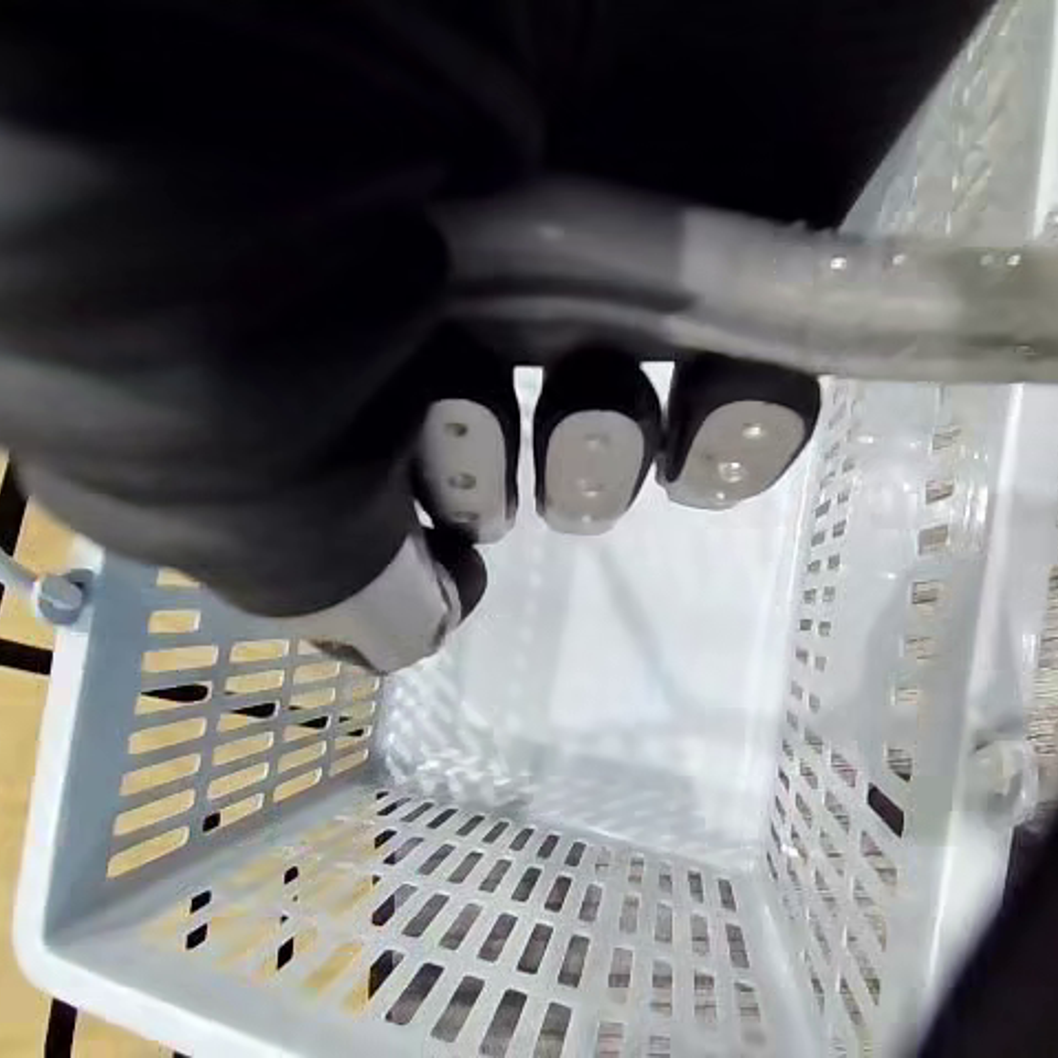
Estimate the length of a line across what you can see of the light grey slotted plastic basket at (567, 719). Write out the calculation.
Actual size ≈ 25.8 cm
Edge pixels: (45, 719), (1021, 719)
Apparent size = 1021 - 45 = 976 px
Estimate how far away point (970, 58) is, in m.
0.155
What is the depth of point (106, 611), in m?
0.217
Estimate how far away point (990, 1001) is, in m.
0.200
